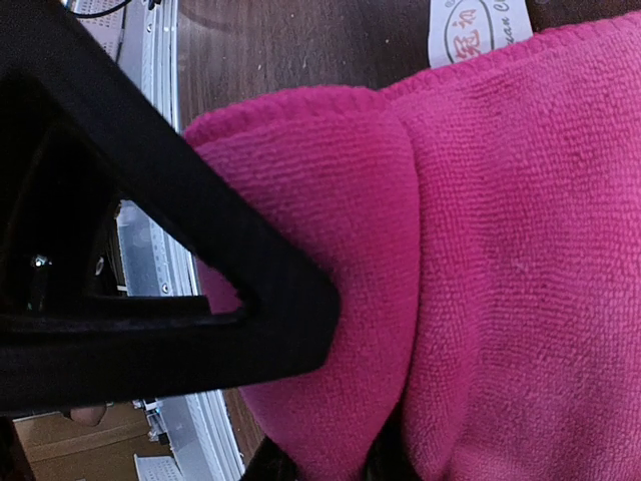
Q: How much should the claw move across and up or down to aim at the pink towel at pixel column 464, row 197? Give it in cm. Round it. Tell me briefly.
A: 3 cm right and 7 cm up.
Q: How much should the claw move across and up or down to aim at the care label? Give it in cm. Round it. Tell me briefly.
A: 3 cm right and 11 cm up.
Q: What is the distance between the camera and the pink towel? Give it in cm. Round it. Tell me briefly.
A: Its depth is about 6 cm.
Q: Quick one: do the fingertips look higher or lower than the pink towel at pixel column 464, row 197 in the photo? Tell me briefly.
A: The fingertips are lower in the photo.
